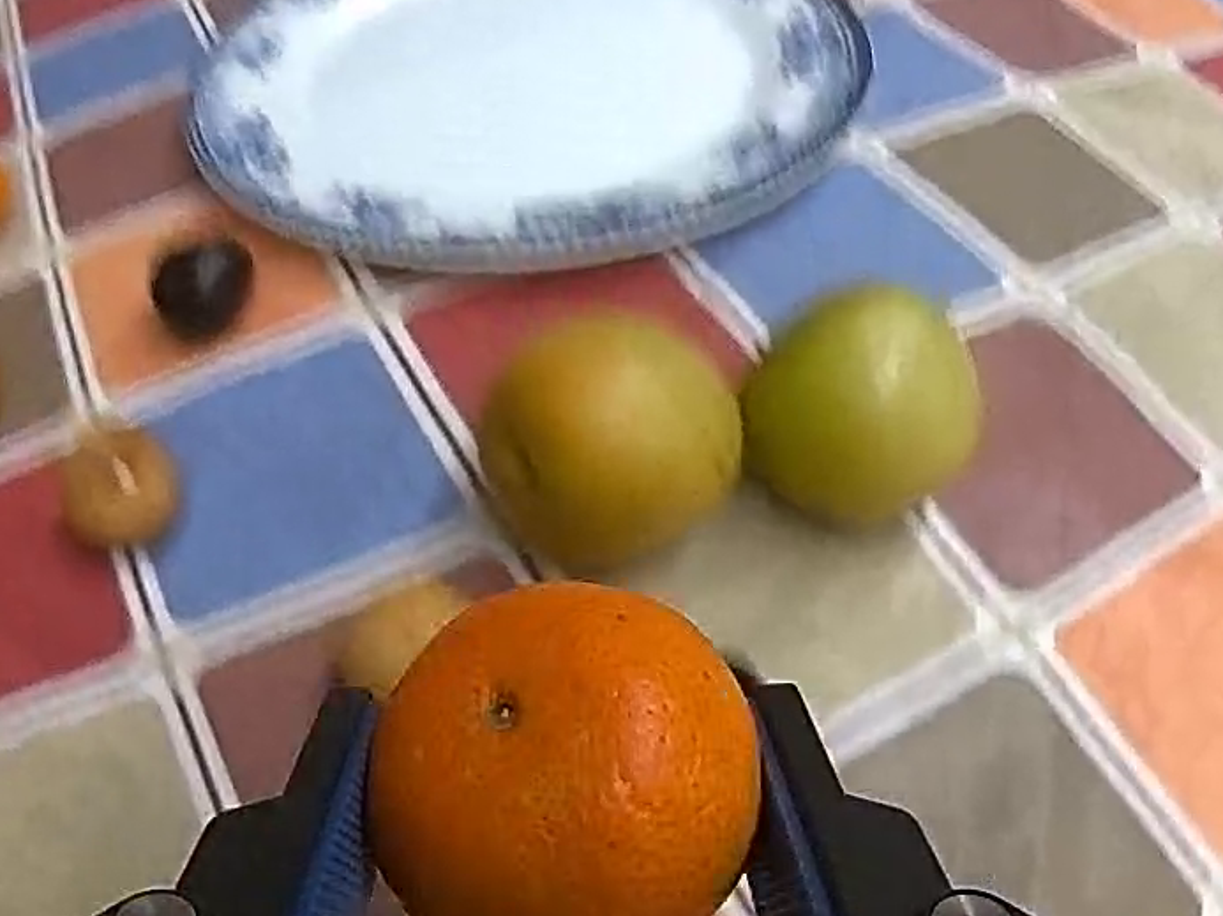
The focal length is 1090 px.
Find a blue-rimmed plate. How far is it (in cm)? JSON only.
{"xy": [509, 87], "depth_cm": 33.6}
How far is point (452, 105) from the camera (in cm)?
33.1
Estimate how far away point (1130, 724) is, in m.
0.189
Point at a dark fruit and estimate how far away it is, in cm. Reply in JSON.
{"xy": [205, 279], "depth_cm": 25.8}
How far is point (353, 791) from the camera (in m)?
0.100
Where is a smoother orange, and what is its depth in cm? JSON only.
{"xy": [567, 749], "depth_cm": 9.5}
